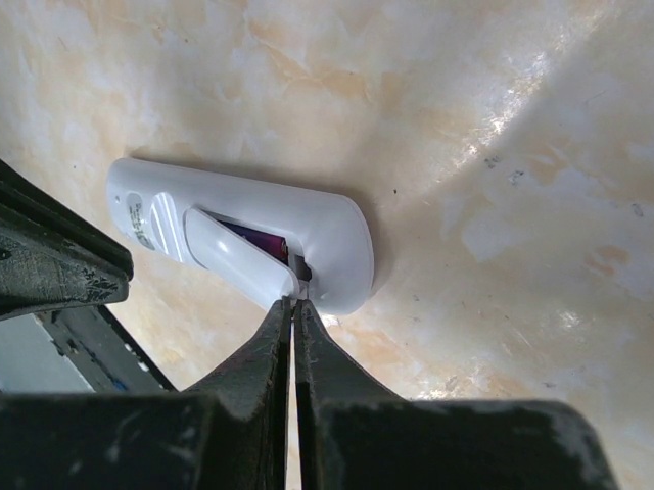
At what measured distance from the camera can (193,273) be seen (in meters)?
0.229

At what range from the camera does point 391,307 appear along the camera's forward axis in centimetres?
16.3

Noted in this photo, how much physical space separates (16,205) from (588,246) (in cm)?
15.1

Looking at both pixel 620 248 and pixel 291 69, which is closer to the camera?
pixel 620 248

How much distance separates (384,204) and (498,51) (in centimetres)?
5.5

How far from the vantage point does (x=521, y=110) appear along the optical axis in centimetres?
11.2

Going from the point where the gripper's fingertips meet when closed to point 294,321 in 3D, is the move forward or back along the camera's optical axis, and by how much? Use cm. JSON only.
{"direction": "back", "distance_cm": 2.5}

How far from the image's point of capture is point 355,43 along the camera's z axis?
0.129 meters

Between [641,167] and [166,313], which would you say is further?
[166,313]

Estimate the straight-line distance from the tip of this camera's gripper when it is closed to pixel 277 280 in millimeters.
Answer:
11

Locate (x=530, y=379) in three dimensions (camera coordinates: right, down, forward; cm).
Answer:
(6.5, 4.3, 14.2)

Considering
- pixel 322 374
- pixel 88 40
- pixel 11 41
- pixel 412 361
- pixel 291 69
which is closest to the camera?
pixel 322 374

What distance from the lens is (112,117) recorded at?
21.2cm

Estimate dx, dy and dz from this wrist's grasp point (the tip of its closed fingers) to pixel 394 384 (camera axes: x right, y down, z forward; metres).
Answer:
(0.038, 0.035, 0.030)

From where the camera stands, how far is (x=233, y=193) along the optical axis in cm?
16.3

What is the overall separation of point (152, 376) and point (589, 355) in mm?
284

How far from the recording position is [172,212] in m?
0.179

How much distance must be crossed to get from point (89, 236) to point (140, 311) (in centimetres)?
17.1

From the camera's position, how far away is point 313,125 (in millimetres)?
149

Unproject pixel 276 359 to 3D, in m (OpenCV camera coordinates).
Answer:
(-0.011, 0.024, 0.093)

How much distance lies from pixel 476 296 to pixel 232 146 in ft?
0.349

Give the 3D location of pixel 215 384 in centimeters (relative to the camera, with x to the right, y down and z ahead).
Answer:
(-2.0, 2.5, 7.8)

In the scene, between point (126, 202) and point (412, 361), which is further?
point (126, 202)

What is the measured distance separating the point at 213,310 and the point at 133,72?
122 mm

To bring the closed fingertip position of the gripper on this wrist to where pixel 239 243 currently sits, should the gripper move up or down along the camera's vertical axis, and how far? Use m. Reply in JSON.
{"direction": "up", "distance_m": 0.022}

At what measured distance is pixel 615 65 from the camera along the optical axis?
0.323 ft

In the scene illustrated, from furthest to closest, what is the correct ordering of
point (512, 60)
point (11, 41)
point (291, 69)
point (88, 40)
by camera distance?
point (11, 41) > point (88, 40) > point (291, 69) > point (512, 60)
